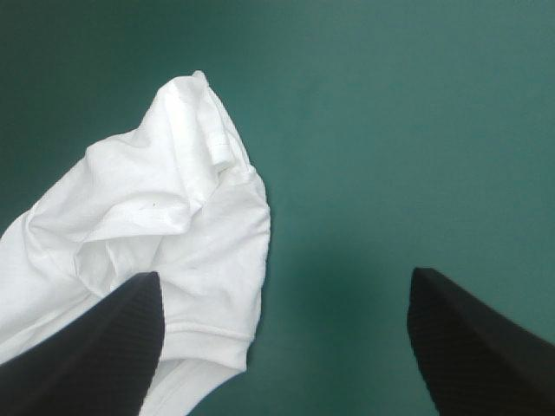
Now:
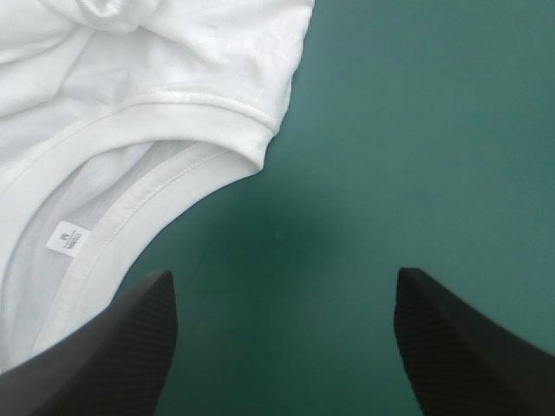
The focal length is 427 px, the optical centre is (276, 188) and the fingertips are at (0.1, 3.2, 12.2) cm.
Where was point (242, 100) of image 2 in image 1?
[219, 325]
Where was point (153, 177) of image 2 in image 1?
[164, 385]
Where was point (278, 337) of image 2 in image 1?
out of view
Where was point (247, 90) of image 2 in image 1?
[222, 316]
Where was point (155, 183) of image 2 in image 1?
[165, 392]
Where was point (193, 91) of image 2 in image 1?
[183, 322]
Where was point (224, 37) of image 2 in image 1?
[203, 273]
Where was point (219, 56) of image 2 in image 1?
[200, 289]
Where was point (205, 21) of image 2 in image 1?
[188, 265]
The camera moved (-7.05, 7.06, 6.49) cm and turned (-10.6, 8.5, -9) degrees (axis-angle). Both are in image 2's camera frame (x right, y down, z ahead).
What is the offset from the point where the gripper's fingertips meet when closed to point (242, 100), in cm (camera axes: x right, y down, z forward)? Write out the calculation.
In image 1: (219, 325)
Lens distortion: small
Corrected for the turn = (219, 325) rotated by (10.6, -8.5, 9) degrees = (142, 230)
Shift in y = 230 − 100 = 130 px
Pixels from centre = 230 − 188 = 42 px
Depth = (focal length × move down − pixels from centre × move ahead) ÷ shift = (427 × 7.06 − 42 × 6.49) ÷ 130 = (3014.62 − 272.58) ÷ 130 = 2742.04 ÷ 130 = 21.1 cm
Right of the camera = (x − centre x) × depth ÷ focal length = (242 − 276) × 21.1 ÷ 427 = -1.7 cm
Down from the camera = (y − centre y) × depth ÷ focal length = (100 − 188) × 21.1 ÷ 427 = -4.3 cm
From the fingertips = (right, down, depth) − fingertips = (-1.7, -4.3, 21.1) − (0.1, 3.2, 12.2) = (-1.8, -7.5, 8.9) cm
Between the fingers? no
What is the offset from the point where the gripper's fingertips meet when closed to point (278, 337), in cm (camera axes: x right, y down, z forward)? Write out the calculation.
In image 1: out of view, so can't triangulate
Depth ≈ 23.0 cm
Right of the camera = (x − centre x) × depth ÷ focal length = (278 − 276) × 23.0 ÷ 427 = 0.1 cm
Down from the camera = (y − centre y) × depth ÷ focal length = (337 − 188) × 23.0 ÷ 427 = 8.0 cm
From the fingertips = (right, down, depth) − fingertips = (0.1, 8.0, 23.0) − (0.1, 3.2, 12.2) = (0.0, 4.8, 10.8) cm
Between the fingers? no
